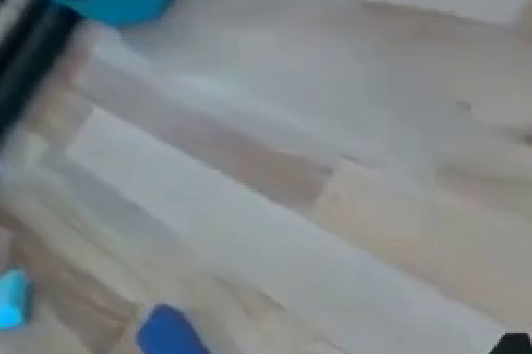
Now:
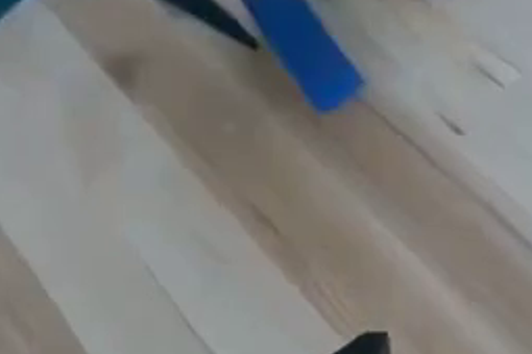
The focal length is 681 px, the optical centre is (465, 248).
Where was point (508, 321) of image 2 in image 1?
out of view
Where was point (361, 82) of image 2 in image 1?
out of view
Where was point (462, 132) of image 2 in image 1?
out of view
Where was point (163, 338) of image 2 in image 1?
out of view
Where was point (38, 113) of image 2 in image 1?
out of view
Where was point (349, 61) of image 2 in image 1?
out of view
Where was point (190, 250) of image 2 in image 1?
out of view
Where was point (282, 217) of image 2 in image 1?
out of view
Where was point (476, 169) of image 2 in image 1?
out of view
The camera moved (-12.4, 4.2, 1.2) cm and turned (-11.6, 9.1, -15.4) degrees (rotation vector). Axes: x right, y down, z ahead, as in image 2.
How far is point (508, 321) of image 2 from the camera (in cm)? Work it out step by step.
Same point in image 1: out of view, so can't triangulate
Estimated depth ≈ 25.6 cm
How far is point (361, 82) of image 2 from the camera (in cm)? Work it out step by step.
Same point in image 1: out of view, so can't triangulate
Estimated depth ≈ 30.2 cm
